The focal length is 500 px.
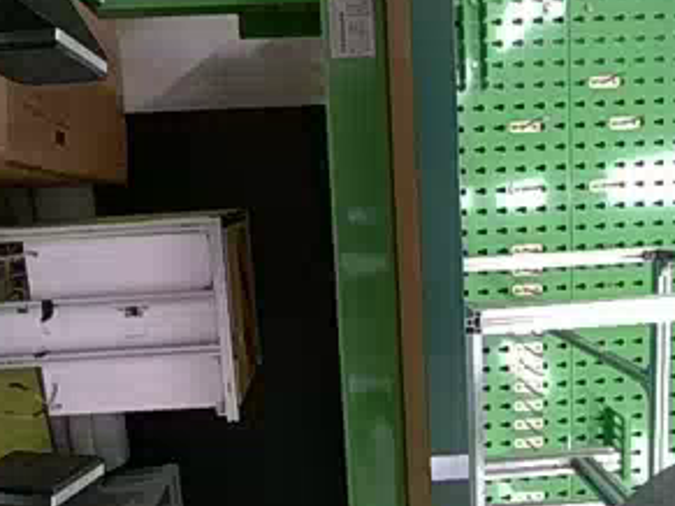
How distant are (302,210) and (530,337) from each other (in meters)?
0.659

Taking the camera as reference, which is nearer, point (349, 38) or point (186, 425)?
point (349, 38)

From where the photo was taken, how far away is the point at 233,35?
1.285 meters

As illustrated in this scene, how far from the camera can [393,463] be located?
0.505 m

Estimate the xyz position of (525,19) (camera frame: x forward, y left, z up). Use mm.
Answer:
(1193, -449, 556)

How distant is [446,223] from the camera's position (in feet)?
1.140

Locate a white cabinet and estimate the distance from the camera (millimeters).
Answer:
(121, 321), 872 millimeters

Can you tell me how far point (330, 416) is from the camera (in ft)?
4.302

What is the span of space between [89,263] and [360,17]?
633 millimetres

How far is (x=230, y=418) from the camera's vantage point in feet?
2.912

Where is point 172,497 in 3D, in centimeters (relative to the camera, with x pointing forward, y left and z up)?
(122.8, 40.8, -60.8)

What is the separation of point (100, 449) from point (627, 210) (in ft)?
4.608

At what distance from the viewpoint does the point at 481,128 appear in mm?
1213

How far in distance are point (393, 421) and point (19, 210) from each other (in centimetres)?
103.9

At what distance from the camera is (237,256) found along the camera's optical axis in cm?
96.8

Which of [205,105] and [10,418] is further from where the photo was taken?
[205,105]

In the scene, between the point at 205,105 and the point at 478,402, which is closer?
the point at 478,402

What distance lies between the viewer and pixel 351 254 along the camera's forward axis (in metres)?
0.490
